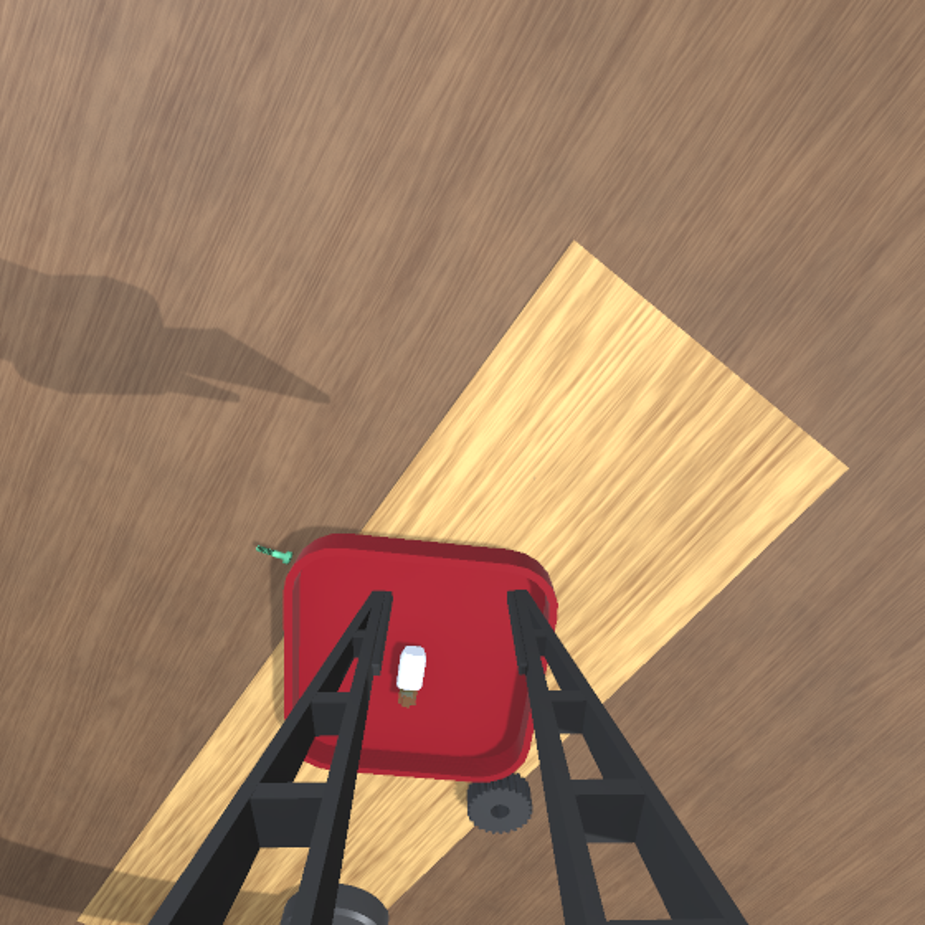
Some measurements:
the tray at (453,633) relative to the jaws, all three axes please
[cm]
0.1 centimeters to the right, 12.2 centimeters down and 12.4 centimeters forward.
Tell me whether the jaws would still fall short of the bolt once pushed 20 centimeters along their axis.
No.
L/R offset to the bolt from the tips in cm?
10.6 centimeters to the left.
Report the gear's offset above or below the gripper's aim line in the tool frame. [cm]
26.1 centimeters down.
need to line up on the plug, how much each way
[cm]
2.7 centimeters to the left and 14.5 centimeters down.
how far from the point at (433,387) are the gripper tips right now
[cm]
Around 14.0 centimeters.
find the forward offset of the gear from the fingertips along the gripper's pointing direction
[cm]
Around 10.6 centimeters.
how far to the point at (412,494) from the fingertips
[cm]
Around 13.5 centimeters.
